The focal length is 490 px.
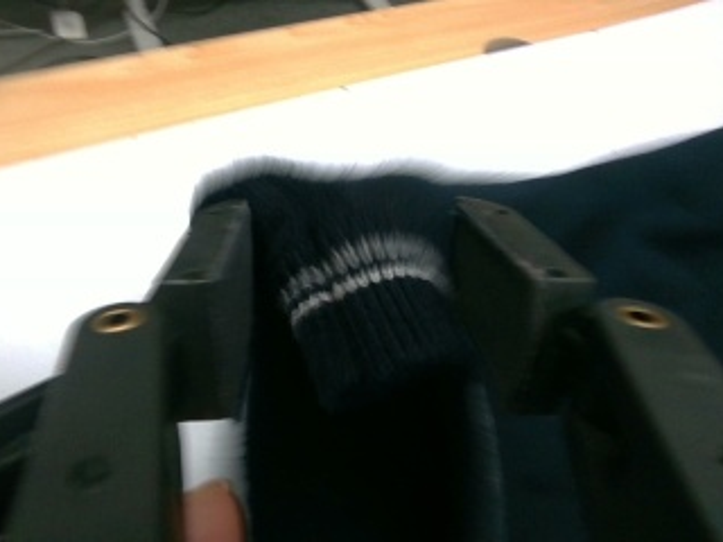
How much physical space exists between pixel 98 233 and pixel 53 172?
4.7cm

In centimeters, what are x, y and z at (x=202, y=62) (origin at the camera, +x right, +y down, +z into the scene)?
(-10.3, -13.5, 30.8)

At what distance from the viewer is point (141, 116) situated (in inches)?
10.49

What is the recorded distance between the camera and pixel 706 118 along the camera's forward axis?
1.069ft

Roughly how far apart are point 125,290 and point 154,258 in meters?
0.019

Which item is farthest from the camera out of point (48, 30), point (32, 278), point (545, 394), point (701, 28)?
point (48, 30)

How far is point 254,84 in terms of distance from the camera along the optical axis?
0.298m

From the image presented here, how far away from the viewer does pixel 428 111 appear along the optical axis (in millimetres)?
289

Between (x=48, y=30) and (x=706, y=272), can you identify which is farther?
(x=48, y=30)

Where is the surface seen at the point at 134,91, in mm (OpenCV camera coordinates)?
(-136, -107, 281)

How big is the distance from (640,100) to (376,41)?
0.583ft

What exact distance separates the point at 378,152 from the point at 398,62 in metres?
0.106

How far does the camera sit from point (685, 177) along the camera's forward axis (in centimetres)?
28.0

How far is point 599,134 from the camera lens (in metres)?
0.300

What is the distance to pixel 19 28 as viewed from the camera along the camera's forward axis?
129.6 cm

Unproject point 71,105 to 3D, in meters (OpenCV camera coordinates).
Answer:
(-0.166, -0.095, 0.267)

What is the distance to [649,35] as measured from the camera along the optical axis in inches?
14.84

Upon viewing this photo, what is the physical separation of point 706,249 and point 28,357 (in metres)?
0.311

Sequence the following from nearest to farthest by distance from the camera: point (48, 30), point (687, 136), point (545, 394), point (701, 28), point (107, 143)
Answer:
point (545, 394), point (107, 143), point (687, 136), point (701, 28), point (48, 30)

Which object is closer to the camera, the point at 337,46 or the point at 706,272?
the point at 706,272

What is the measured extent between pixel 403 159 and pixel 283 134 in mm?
65

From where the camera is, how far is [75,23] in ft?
4.401
